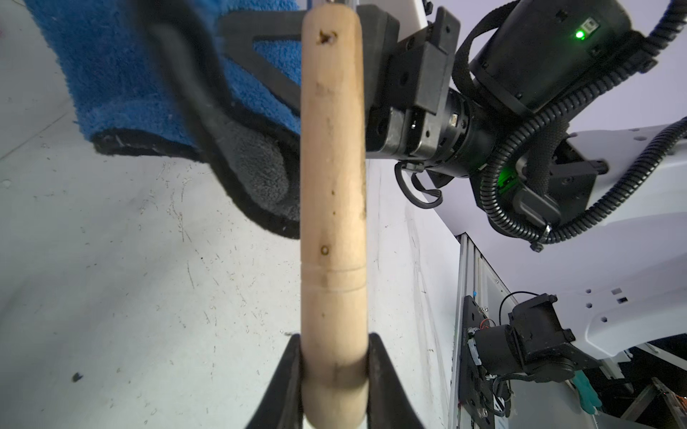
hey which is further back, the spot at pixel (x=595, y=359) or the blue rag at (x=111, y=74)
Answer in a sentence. That would be the spot at pixel (x=595, y=359).
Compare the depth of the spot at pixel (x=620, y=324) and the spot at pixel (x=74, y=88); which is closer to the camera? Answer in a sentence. The spot at pixel (x=74, y=88) is the nearer one.
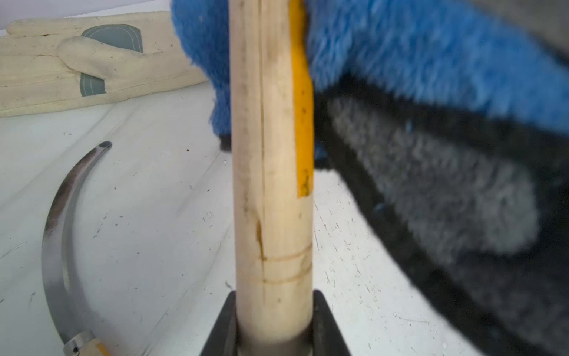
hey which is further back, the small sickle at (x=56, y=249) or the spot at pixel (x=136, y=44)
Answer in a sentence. That would be the spot at pixel (x=136, y=44).
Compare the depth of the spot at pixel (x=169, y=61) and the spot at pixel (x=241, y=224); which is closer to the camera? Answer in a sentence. The spot at pixel (x=241, y=224) is the nearer one.
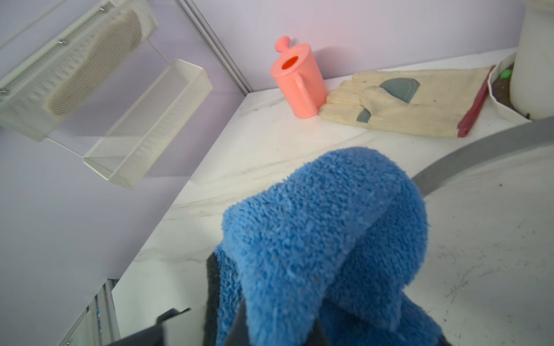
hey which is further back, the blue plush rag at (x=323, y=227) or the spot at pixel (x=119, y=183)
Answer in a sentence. That would be the spot at pixel (x=119, y=183).
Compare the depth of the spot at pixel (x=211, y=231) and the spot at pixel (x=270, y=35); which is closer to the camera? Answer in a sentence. The spot at pixel (x=211, y=231) is the nearer one.
